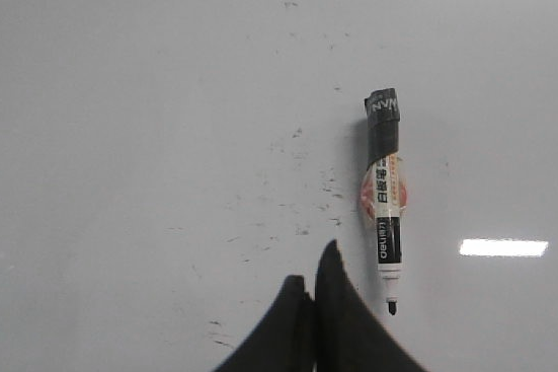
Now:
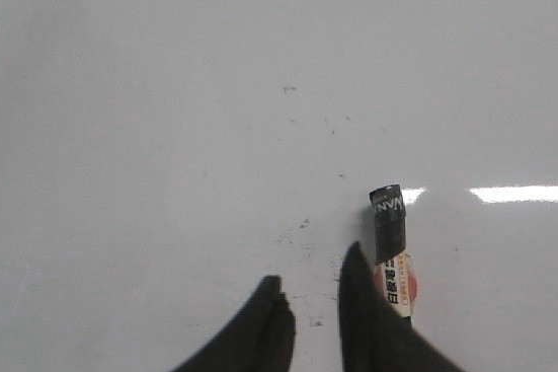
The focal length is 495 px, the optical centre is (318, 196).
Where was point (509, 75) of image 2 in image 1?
[504, 2]
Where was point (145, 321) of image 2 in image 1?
[126, 223]
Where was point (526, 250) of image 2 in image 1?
[517, 168]
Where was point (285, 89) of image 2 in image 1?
[286, 4]
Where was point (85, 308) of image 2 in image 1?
[64, 207]
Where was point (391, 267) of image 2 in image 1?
[382, 166]
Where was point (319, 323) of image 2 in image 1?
[306, 232]
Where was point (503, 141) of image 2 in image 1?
[497, 62]
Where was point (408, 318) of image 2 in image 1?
[396, 220]
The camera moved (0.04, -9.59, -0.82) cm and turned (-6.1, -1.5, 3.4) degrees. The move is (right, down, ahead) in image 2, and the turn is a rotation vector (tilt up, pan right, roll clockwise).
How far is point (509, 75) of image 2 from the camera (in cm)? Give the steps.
Match in image 1: (504, 2)
Lens distortion: small
With the camera's turn undone = (504, 2) rotated by (6.1, 1.5, -3.4) degrees = (515, -76)
Shift in y = -76 - 75 = -151 px
Pixels from centre = -76 - 196 = -272 px
Depth = (focal length * move down - pixels from centre * move ahead) / shift = (495 * (-9.59) - (-272) * (-0.82)) / (-151) = (-4747.05 - 223.04) / (-151) = -4970.09 / (-151) = 32.9 cm
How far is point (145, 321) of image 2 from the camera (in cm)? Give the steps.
Match in image 1: (126, 223)
Lens distortion: small
With the camera's turn undone = (126, 223) rotated by (6.1, 1.5, -3.4) degrees = (141, 181)
Shift in y = 181 - 321 = -140 px
Pixels from centre = 181 - 196 = -15 px
Depth = (focal length * move down - pixels from centre * move ahead) / shift = (495 * (-9.59) - (-15) * (-0.82)) / (-140) = (-4747.05 - 12.3) / (-140) = -4759.35 / (-140) = 34.0 cm
